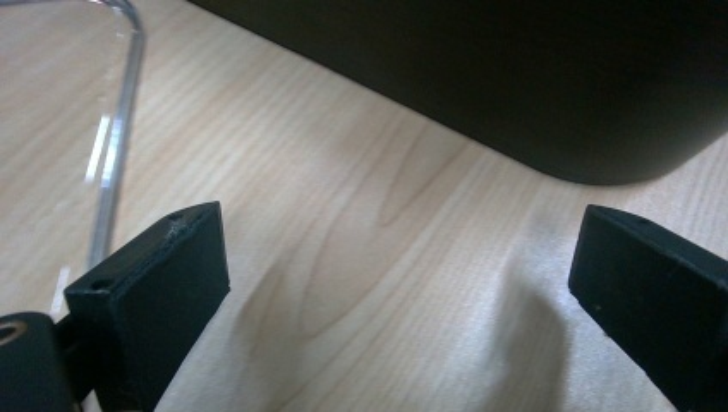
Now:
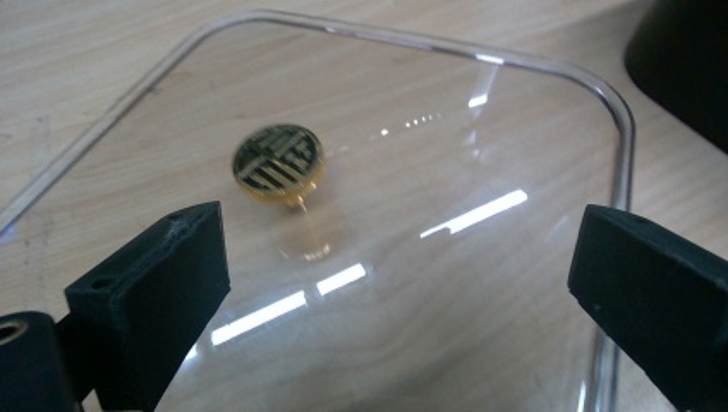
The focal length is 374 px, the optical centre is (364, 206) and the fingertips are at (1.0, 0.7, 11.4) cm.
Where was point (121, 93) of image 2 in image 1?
out of view
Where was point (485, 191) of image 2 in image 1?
out of view
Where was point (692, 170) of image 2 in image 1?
[208, 52]
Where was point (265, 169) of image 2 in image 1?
out of view
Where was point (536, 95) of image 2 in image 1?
[45, 28]
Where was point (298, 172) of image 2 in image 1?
out of view
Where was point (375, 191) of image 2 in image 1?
out of view
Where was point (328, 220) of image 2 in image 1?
out of view
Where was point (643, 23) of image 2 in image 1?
out of view
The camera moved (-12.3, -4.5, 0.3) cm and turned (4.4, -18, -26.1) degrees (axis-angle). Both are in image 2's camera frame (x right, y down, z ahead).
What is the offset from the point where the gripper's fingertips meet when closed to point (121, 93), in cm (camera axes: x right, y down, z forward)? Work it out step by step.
In image 1: out of view, so can't triangulate
Depth ≈ 21.5 cm
Right of the camera ≈ -14.1 cm
Down from the camera ≈ -6.6 cm
Offset = (right, down, depth) - fingertips = (-14.1, -6.6, 21.5) - (1.0, 0.7, 11.4) = (-15.1, -7.3, 10.1) cm
Would the fingertips close on that exact spot? no
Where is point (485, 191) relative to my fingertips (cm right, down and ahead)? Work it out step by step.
In image 1: out of view, so can't triangulate
Depth ≈ 15.8 cm
Right of the camera = (x - centre x) * depth / focal length = (485 - 364) * 15.8 / 374 = 5.1 cm
Down from the camera = (y - centre y) * depth / focal length = (191 - 206) * 15.8 / 374 = -0.6 cm
Offset = (right, down, depth) - fingertips = (5.1, -0.6, 15.8) - (1.0, 0.7, 11.4) = (4.1, -1.3, 4.4) cm
Would the fingertips close on that exact spot? no
